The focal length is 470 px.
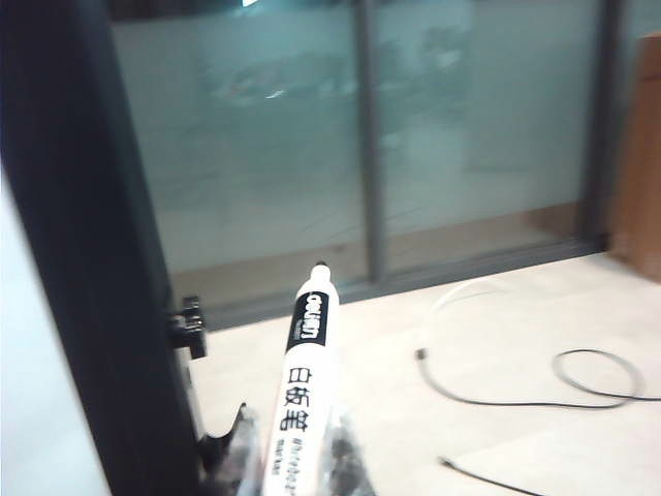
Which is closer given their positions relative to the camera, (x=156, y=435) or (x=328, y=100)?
(x=156, y=435)

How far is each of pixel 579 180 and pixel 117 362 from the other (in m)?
2.337

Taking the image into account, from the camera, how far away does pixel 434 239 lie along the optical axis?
6.653 ft

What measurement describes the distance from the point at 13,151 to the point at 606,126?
230.0 centimetres

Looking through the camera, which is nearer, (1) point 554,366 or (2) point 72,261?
(2) point 72,261

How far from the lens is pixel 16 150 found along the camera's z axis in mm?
129

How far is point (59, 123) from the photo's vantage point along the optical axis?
0.401ft

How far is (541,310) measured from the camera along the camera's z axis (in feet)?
6.243

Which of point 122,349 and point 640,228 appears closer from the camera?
point 122,349

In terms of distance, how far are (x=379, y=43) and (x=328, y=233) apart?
28.31 inches

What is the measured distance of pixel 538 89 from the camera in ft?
6.264

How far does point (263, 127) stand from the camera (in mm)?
1655

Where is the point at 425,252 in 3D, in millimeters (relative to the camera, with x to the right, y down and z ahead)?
(385, 26, 2042)

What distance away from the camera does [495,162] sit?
1.979 m

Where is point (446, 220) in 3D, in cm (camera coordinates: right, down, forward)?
(47.3, -11.1, 201.5)

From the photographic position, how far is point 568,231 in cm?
223.7

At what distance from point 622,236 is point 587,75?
2.418 ft

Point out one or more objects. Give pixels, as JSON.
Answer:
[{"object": "pen", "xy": [298, 382]}, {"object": "looped cable", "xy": [539, 404]}]
